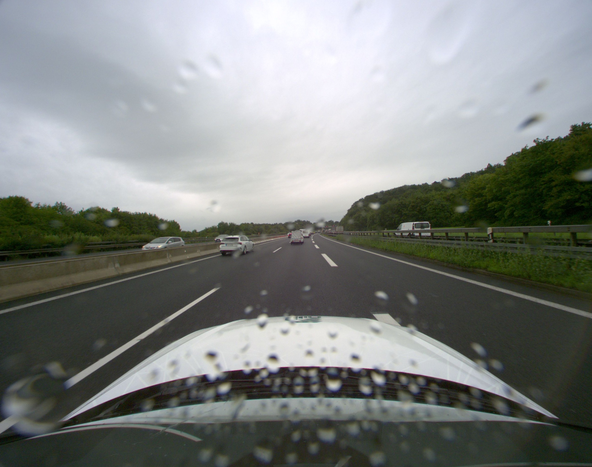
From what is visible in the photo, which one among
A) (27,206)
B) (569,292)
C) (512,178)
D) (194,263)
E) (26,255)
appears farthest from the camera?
(27,206)

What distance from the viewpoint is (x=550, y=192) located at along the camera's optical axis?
80.6ft

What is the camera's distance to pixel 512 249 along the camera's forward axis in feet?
23.7

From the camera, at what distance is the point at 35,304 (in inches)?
204

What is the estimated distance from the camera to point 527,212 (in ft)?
103

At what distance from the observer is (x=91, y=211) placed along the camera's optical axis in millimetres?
76732

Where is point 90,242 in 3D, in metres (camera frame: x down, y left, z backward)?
(1.11, 23.47, -24.82)

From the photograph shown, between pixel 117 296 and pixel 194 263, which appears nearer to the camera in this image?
pixel 117 296

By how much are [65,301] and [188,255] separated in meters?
8.97

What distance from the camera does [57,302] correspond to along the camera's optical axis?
17.1 ft

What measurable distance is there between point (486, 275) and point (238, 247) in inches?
522

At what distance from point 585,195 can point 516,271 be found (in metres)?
26.3

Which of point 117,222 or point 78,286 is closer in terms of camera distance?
point 78,286

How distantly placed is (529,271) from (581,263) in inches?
38.4

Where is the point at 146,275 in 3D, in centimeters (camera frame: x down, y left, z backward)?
(168, 609, -880)

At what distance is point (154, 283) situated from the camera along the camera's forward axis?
722 cm

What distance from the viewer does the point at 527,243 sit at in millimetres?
6868

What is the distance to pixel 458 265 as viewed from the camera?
9.08 meters

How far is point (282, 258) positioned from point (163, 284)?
709 cm

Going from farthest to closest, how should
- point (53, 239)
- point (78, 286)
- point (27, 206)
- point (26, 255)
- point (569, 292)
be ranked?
point (27, 206) → point (53, 239) → point (26, 255) → point (78, 286) → point (569, 292)

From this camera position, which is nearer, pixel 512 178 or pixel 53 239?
pixel 53 239

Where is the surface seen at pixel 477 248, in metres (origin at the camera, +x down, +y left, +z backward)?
(0.62, -6.90, -8.64)

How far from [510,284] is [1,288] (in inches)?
519
